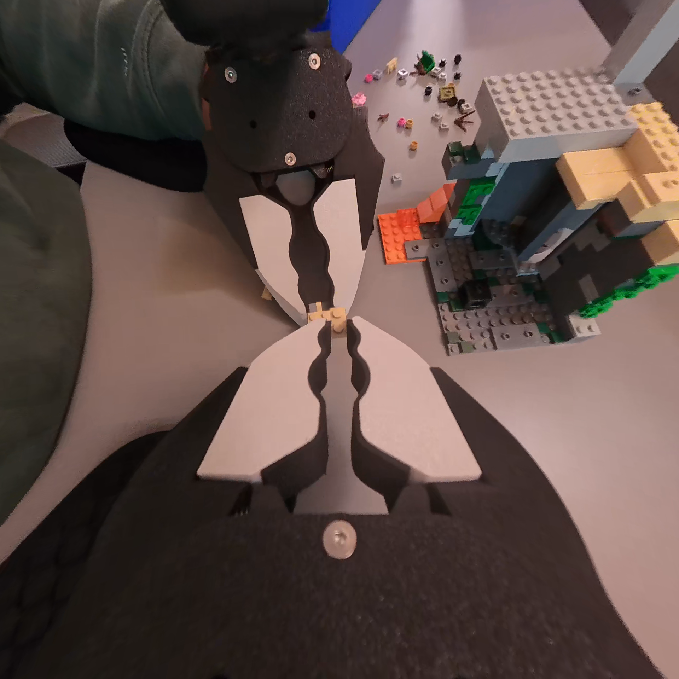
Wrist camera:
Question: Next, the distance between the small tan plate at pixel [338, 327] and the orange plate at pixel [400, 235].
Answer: Around 5.2 inches.

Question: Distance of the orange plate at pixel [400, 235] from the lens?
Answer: Its depth is about 9.2 inches.

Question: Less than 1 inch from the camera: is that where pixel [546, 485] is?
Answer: No

